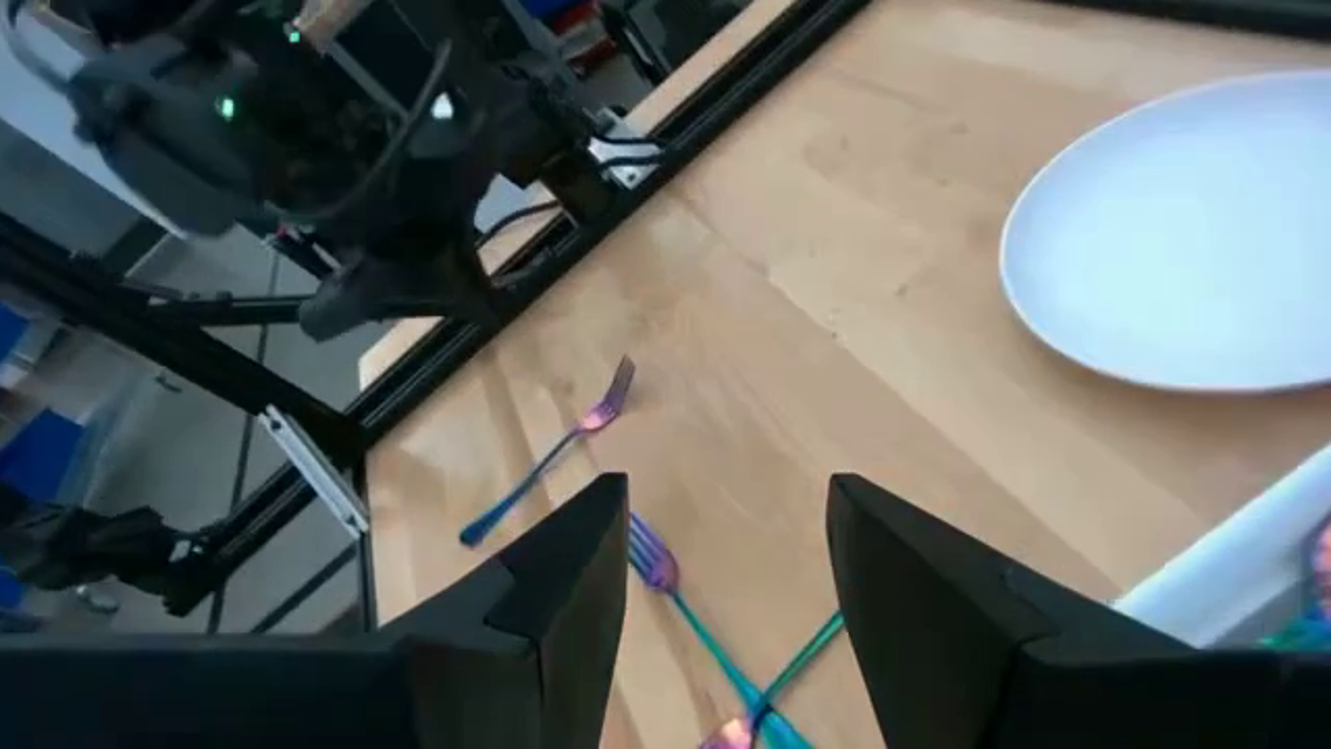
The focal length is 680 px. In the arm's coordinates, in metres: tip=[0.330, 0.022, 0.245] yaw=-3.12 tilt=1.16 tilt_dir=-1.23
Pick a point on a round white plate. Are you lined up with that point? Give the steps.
Round white plate: pixel (1186, 229)
Where the gripper would land, going straight down: below the image
Error right in the image ≈ 0.141 m
Error up in the image ≈ 0.229 m
Image right, in the arm's axes = (cos(yaw), sin(yaw)) = (cos(-3.12), sin(-3.12)) = (-1.000, -0.022)
Image up, in the arm's axes = (-sin(yaw), cos(yaw)) = (0.022, -1.000)
Move = error right × image right + error up × image up = 0.141 × (-1.000, -0.022) + 0.229 × (0.022, -1.000) = (-0.136, -0.232) m
New position = tip + move = (0.330, 0.022) + (-0.136, -0.232) = (0.194, -0.210) m
Length of the move = √((-0.136)² + (-0.232)²) = 0.269 m
Lined up (within 0.02 m)? 0.269 ≥ 0.02, so no
